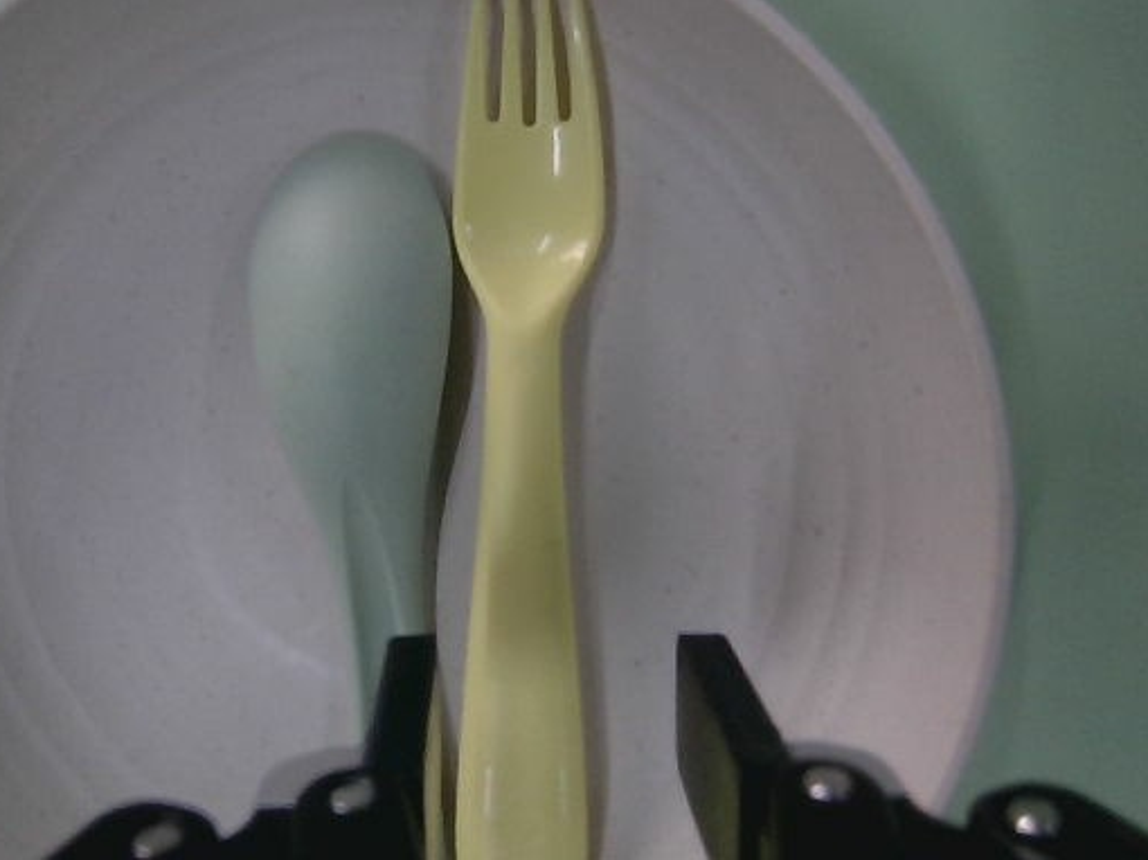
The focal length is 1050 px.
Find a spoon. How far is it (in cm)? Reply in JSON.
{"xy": [350, 284], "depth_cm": 17.2}
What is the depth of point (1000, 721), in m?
0.17
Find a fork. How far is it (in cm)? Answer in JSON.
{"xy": [530, 185], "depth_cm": 17.6}
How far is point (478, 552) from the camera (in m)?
0.18
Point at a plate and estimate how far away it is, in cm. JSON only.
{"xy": [64, 602], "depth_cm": 19.7}
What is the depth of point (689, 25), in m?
0.16
